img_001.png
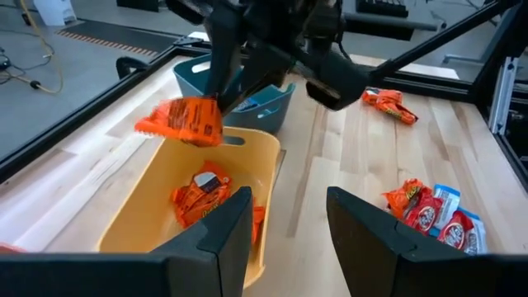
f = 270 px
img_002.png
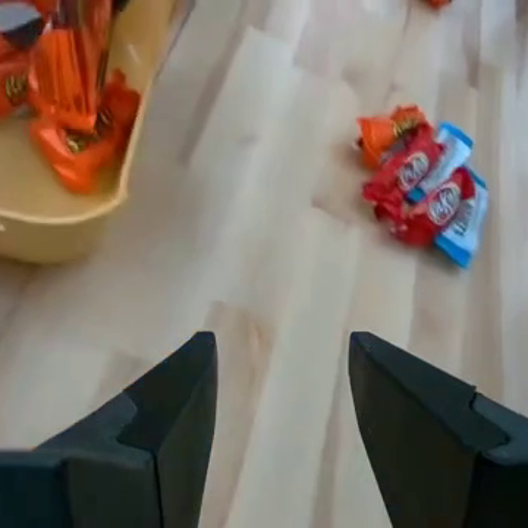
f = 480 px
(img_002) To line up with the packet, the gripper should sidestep right.
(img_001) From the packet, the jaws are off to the right as seen in the photo.
